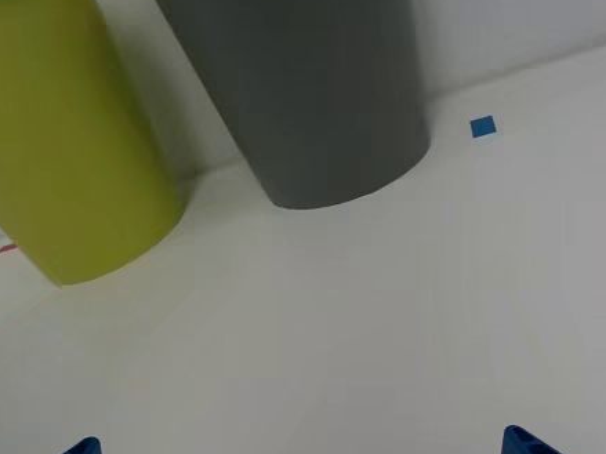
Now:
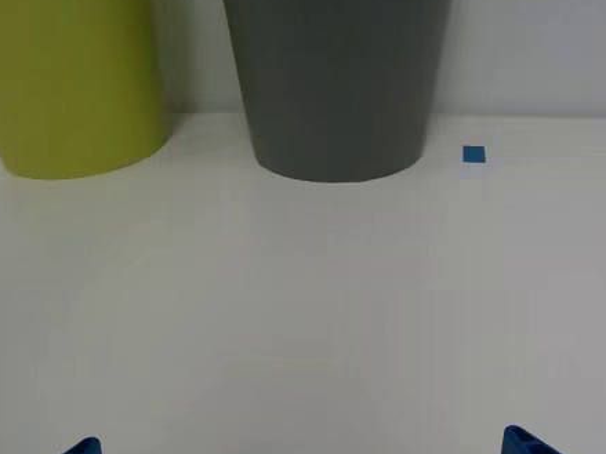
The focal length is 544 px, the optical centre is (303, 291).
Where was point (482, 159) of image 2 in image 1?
[492, 129]
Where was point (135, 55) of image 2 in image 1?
[131, 142]
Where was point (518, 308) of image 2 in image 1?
[561, 277]
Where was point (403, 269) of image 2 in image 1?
[433, 270]
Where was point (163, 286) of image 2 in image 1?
[205, 354]
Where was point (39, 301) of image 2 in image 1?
[98, 400]
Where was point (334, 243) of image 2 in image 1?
[359, 263]
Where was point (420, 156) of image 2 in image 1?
[429, 146]
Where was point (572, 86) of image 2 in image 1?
[567, 22]
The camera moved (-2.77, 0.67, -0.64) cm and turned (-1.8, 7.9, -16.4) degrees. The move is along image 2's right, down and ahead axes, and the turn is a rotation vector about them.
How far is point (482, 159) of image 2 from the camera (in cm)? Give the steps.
Match in image 1: (492, 129)
Lens distortion: small
Corrected for the turn = (492, 129) rotated by (1.8, -7.9, 16.4) degrees = (452, 165)
Parallax in x = 452 − 482 = -30 px
Pixels from centre = 452 − 303 = 149 px
Depth = (focal length × move right − pixels from centre × move ahead) ÷ parallax = (544 × (-2.77) − 149 × (-0.64)) ÷ (-30) = (-1506.88 − (-95.36)) ÷ (-30) = -1411.52 ÷ (-30) = 47.1 cm
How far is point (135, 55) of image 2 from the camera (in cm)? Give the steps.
Match in image 1: (131, 142)
Lens distortion: small
Corrected for the turn = (131, 142) rotated by (1.8, -7.9, 16.4) degrees = (99, 59)
Parallax in x = 99 − 135 = -36 px
Pixels from centre = 99 − 303 = -204 px
Depth = (focal length × move right − pixels from centre × move ahead) ÷ parallax = (544 × (-2.77) − (-204) × (-0.64)) ÷ (-36) = (-1506.88 − 130.56) ÷ (-36) = -1637.44 ÷ (-36) = 45.5 cm
